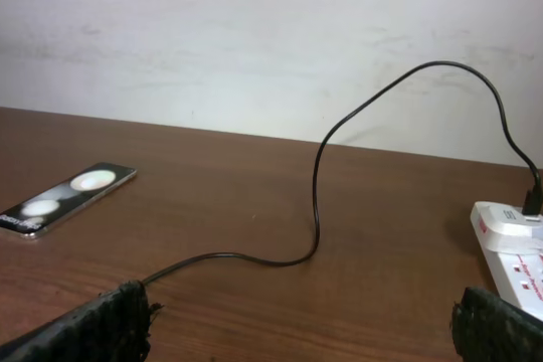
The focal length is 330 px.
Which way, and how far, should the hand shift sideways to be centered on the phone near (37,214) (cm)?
32.2 centimeters left
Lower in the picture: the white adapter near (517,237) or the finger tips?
the finger tips
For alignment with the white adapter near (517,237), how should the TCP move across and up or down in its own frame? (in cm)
21.0 centimeters right / 11.5 centimeters down
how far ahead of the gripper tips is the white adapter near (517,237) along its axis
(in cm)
20.0 centimeters
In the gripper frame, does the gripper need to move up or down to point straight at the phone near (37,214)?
down
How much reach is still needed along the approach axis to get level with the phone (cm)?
26.0 centimeters
